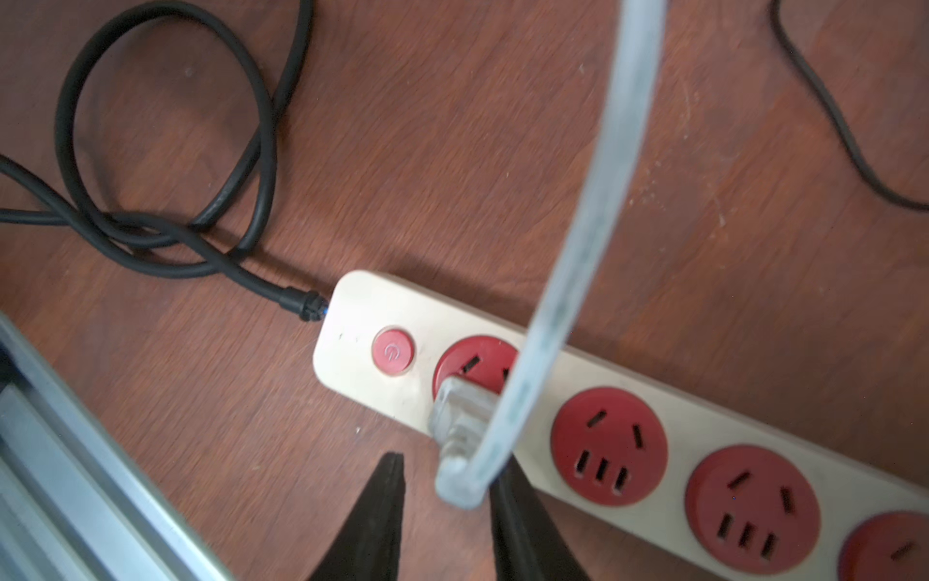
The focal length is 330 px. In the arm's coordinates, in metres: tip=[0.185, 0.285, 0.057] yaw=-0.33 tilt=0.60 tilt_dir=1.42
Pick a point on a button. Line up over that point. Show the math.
Button: pixel (394, 349)
Going straight down, the gripper lands at: (452, 472)
Offset right in the picture ≈ -0.025 m
Offset up in the picture ≈ 0.032 m
Picture right, in the arm's axes = (cos(yaw), sin(yaw)) = (cos(-0.33), sin(-0.33)) = (0.946, -0.324)
Picture up, in the arm's axes = (-sin(yaw), cos(yaw)) = (0.324, 0.946)
Move = offset right * picture right + offset up * picture up = -0.025 * (0.946, -0.324) + 0.032 * (0.324, 0.946) = (-0.013, 0.038) m
New position = tip + move = (0.185, 0.285) + (-0.013, 0.038) = (0.172, 0.323) m
Distance to move = sqrt((-0.013)^2 + 0.038^2) = 0.040 m
Lined up to begin with (within 0.02 m)? 0.040 >= 0.02, so no
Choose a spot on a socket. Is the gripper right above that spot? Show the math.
Socket: pixel (476, 359)
Going straight down, the gripper lands at: (452, 472)
Offset right in the picture ≈ 0.006 m
Offset up in the picture ≈ 0.029 m
Picture right, in the arm's axes = (cos(yaw), sin(yaw)) = (cos(-0.33), sin(-0.33)) = (0.946, -0.324)
Picture up, in the arm's axes = (-sin(yaw), cos(yaw)) = (0.324, 0.946)
Move = offset right * picture right + offset up * picture up = 0.006 * (0.946, -0.324) + 0.029 * (0.324, 0.946) = (0.015, 0.025) m
New position = tip + move = (0.185, 0.285) + (0.015, 0.025) = (0.200, 0.310) m
Distance to move = sqrt(0.015^2 + 0.025^2) = 0.029 m
Lined up (within 0.02 m)? 0.029 >= 0.02, so no
